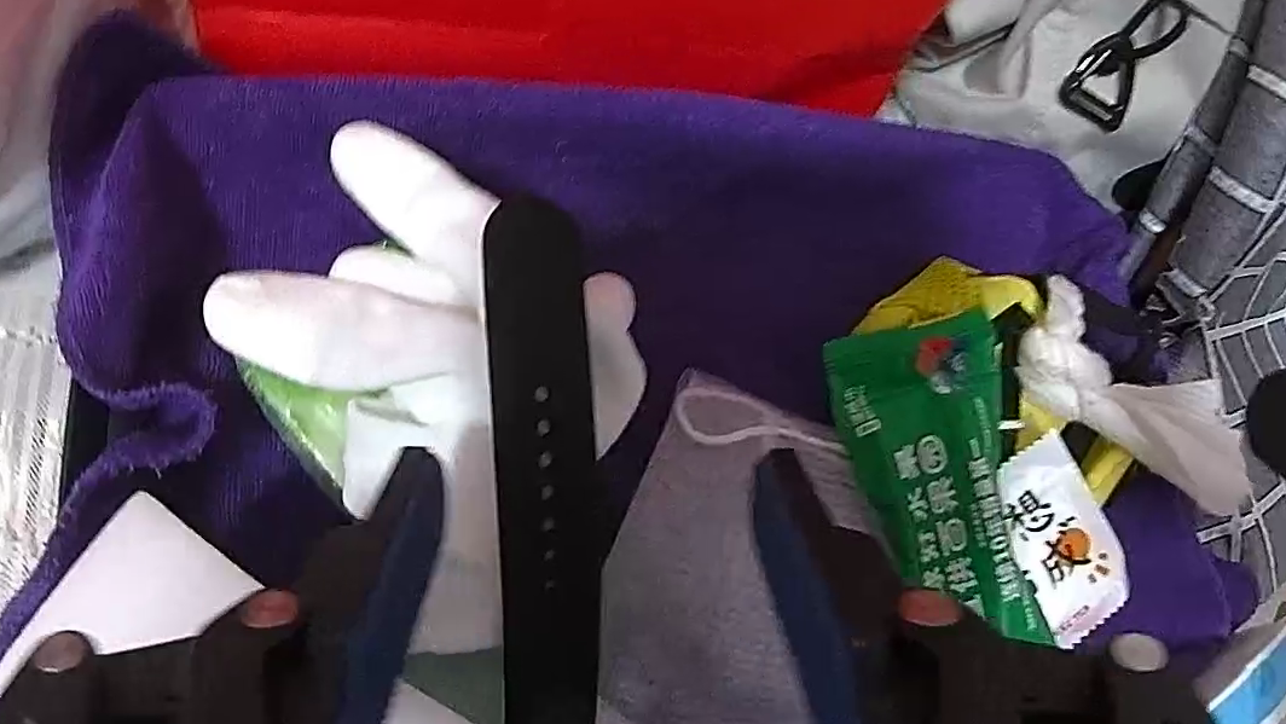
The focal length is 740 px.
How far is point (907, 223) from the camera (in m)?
0.25
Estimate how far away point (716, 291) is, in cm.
22.2
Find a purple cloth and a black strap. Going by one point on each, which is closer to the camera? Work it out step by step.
Purple cloth: pixel (733, 212), depth ≈ 23.1 cm
Black strap: pixel (536, 478), depth ≈ 13.5 cm
Depths: 13.5 < 23.1
Answer: black strap
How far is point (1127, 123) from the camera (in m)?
0.24
